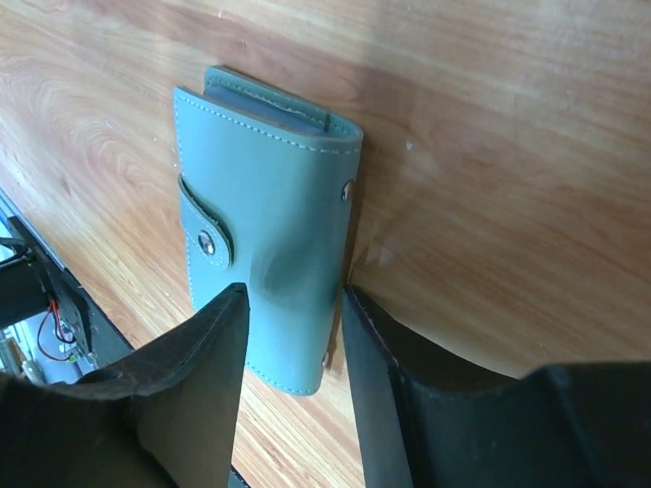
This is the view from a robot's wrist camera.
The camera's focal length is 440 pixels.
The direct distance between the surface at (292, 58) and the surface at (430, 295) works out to 3.2 inches.
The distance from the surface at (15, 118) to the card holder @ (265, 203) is 14.0 inches.
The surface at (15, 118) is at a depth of 14.3 inches.
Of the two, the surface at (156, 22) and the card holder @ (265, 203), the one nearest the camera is the card holder @ (265, 203).
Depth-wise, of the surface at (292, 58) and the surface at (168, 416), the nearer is the surface at (168, 416).
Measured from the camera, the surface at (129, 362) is 3.1 inches away.
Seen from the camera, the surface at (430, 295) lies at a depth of 5.1 inches.
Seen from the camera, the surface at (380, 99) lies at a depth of 4.6 inches.
